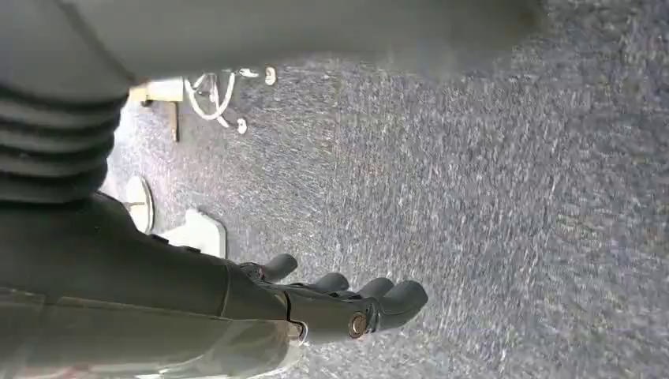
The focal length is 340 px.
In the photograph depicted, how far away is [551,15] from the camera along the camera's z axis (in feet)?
1.566

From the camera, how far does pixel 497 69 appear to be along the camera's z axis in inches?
21.09

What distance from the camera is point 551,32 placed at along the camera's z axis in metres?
0.481

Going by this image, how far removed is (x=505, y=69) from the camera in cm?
52.8
